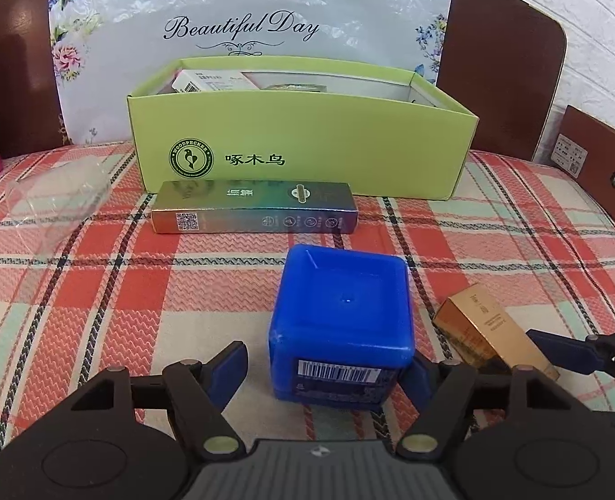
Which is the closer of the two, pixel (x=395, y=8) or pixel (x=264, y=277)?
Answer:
pixel (x=264, y=277)
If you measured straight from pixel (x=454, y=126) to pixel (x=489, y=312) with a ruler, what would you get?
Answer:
5.9 inches
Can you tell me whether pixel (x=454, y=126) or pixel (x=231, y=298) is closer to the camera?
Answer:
pixel (x=231, y=298)
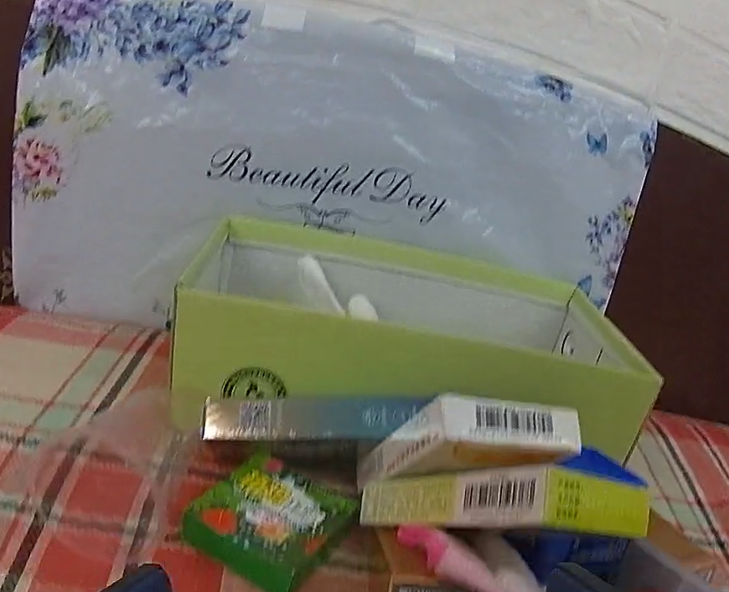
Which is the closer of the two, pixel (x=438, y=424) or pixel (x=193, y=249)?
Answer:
pixel (x=438, y=424)
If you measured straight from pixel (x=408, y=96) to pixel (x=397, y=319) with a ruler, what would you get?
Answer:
6.5 inches
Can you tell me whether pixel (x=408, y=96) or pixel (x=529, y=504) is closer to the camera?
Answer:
pixel (x=529, y=504)
